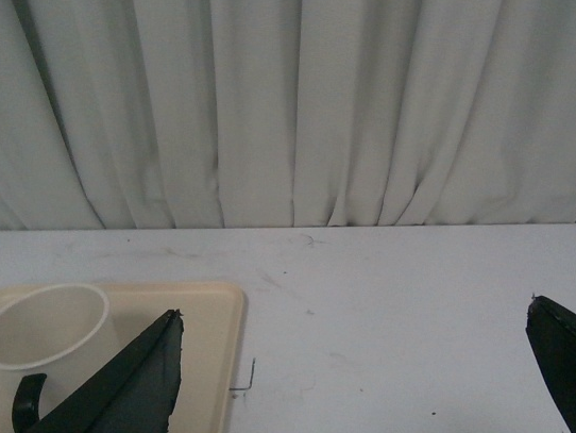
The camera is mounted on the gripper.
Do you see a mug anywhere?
Yes.

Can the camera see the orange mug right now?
No.

